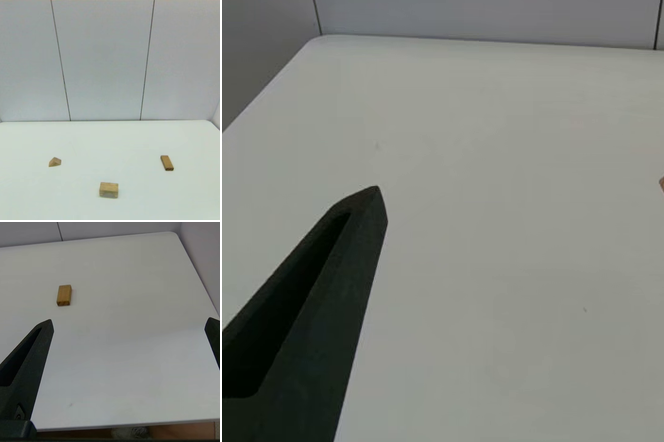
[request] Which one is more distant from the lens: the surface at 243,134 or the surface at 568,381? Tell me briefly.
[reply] The surface at 243,134 is further away.
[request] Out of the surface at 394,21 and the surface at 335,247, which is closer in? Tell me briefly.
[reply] Pretty sure it's the surface at 335,247.
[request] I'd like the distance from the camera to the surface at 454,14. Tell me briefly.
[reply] About 28.4 in.
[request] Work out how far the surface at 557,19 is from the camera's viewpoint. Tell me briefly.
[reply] Close to 27.4 in.
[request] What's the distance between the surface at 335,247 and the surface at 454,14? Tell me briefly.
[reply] Around 26.1 in.
